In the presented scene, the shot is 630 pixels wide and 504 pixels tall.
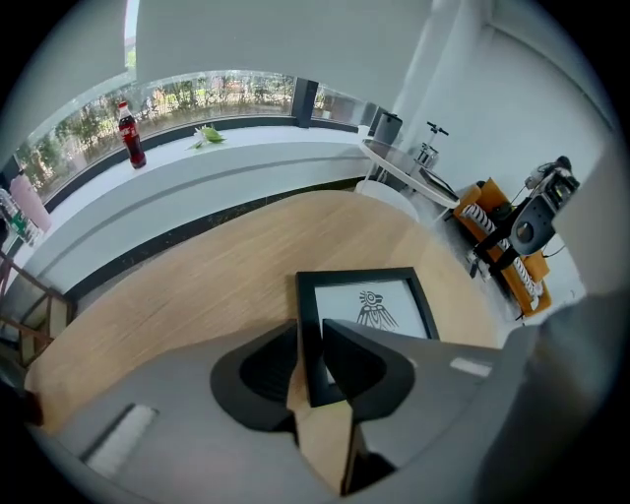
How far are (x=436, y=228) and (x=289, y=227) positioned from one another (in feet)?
5.17

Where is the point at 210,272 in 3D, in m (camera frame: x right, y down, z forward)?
(-0.100, 0.022, 0.127)

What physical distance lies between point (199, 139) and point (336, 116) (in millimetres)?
982

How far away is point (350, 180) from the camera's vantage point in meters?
1.06

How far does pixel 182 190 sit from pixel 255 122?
49.6 centimetres

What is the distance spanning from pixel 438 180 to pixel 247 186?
0.92 meters

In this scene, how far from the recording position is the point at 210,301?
0.366 feet

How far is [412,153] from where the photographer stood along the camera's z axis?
1188 mm

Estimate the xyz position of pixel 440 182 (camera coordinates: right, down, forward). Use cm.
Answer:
(62.4, -33.2, 55.5)

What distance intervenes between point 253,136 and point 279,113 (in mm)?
345

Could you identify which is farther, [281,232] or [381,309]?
[281,232]

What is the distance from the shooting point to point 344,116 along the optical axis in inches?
36.72

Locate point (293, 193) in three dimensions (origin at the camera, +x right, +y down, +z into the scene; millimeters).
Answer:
(-111, -330, 823)

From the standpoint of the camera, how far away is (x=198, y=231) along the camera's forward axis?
1.945 feet

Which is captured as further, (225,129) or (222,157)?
(225,129)

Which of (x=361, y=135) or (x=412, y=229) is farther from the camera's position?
(x=361, y=135)

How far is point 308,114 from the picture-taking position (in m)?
0.67

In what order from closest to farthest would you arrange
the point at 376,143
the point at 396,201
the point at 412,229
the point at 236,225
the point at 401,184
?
the point at 236,225, the point at 412,229, the point at 376,143, the point at 396,201, the point at 401,184

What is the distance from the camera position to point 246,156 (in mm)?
486

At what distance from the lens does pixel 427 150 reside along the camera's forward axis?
106.0cm

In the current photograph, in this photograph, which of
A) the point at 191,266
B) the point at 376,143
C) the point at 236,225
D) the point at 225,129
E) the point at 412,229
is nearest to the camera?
the point at 191,266

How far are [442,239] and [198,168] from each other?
1737 mm

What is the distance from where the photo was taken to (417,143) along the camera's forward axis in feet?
3.71
